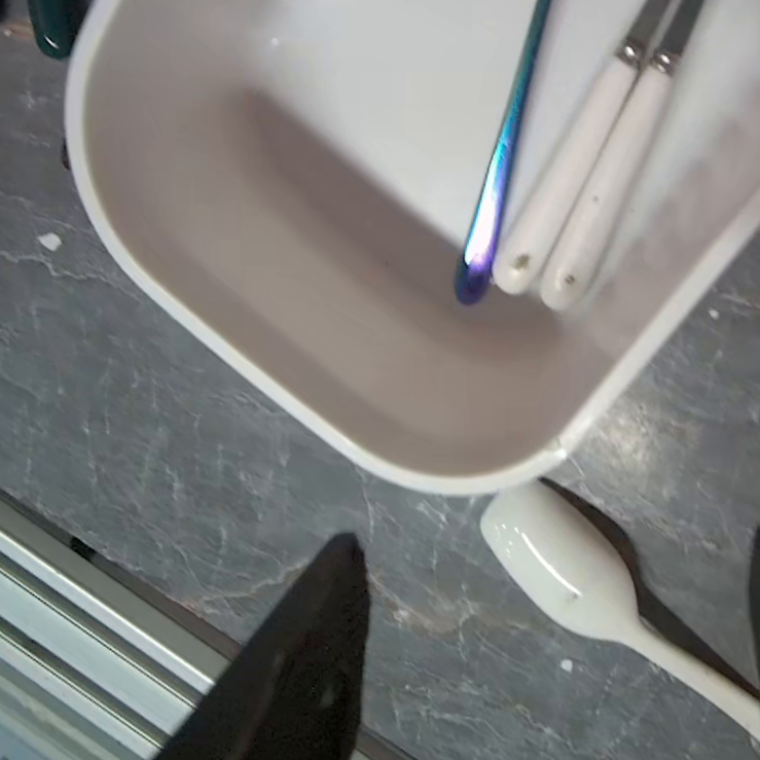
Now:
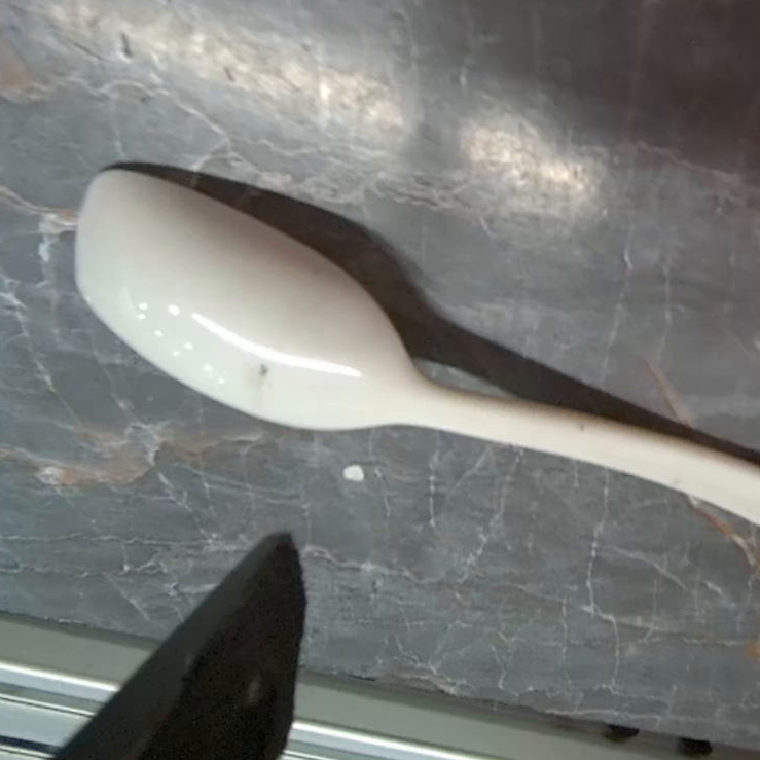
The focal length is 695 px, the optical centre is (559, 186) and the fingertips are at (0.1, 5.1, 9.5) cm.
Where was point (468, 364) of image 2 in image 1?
[653, 619]
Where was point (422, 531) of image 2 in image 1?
[589, 715]
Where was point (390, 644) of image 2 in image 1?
out of view
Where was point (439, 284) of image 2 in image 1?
[653, 572]
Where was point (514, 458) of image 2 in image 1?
[659, 682]
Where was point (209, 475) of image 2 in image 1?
[486, 642]
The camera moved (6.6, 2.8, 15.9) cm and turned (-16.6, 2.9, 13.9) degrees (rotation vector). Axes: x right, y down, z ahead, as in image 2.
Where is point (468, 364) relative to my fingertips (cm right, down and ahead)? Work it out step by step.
In image 1: (653, 619)
Lens distortion: small
Without the rotation = (653, 619) rotated by (16.6, -2.9, -13.9) degrees = (675, 350)
Shift in x = 675 - 468 = 207 px
Pixels from centre = 675 - 559 = 116 px
Depth = (focal length · move right - pixels from centre · move ahead) / shift = (695 · 6.6 - 116 · 15.9) / 207 = (4587 - 1844.4) / 207 = 2742.6 / 207 = 13.2 cm
Right of the camera ≈ -1.7 cm
Down from the camera ≈ 3.2 cm
From the fingertips = (right, down, depth) - fingertips = (-1.7, 3.2, 13.2) - (0.1, 5.1, 9.5) = (-1.8, -1.9, 3.7) cm
If I closed now, would that point be between the fingertips? no
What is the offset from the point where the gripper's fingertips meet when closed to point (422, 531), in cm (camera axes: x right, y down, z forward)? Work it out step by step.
In image 1: (589, 715)
Lens distortion: small
Without the rotation = (589, 715) rotated by (16.6, -2.9, -13.9) degrees = (637, 434)
Shift in x = 637 - 422 = 215 px
Pixels from centre = 637 - 559 = 78 px
Depth = (focal length · move right - pixels from centre · move ahead) / shift = (695 · 6.6 - 78 · 15.9) / 215 = (4587 - 1240.2) / 215 = 3346.8 / 215 = 15.6 cm
Right of the camera ≈ -3.1 cm
Down from the camera ≈ 7.2 cm
From the fingertips = (right, down, depth) - fingertips = (-3.1, 7.2, 15.6) - (0.1, 5.1, 9.5) = (-3.2, 2.1, 6.1) cm
If I closed now, would that point be between the fingertips? no
